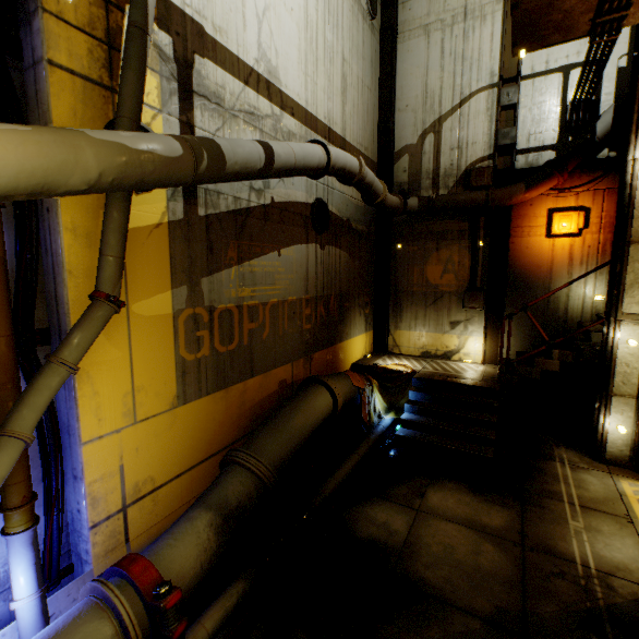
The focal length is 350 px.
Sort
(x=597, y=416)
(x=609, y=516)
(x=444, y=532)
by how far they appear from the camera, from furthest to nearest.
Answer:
(x=597, y=416) > (x=609, y=516) > (x=444, y=532)

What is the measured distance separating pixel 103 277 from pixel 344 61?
8542 mm

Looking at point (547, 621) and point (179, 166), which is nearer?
point (179, 166)

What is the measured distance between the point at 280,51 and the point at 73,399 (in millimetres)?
6902

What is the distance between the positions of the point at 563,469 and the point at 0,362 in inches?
362

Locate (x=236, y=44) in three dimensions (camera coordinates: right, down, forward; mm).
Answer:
(-1354, -4450, 5597)

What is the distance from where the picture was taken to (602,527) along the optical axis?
18.1 ft

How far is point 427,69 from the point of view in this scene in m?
10.5

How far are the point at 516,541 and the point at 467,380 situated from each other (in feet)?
13.9

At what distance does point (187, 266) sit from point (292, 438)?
3111mm

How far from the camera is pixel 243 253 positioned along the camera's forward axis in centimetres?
609

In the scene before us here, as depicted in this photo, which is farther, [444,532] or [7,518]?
[444,532]

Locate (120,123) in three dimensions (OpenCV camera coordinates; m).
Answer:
(-2.14, -2.10, 3.69)

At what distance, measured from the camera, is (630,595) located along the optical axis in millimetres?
4365

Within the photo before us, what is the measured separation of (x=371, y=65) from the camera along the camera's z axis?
10398mm

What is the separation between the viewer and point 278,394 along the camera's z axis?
7.32 m

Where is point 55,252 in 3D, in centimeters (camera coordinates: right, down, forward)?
(-285, -72, 369)

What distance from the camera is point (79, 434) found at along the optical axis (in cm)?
390

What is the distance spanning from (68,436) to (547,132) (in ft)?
39.7

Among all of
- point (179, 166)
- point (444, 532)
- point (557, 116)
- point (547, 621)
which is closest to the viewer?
point (179, 166)

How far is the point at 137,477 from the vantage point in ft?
15.0

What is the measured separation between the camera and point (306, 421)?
594cm
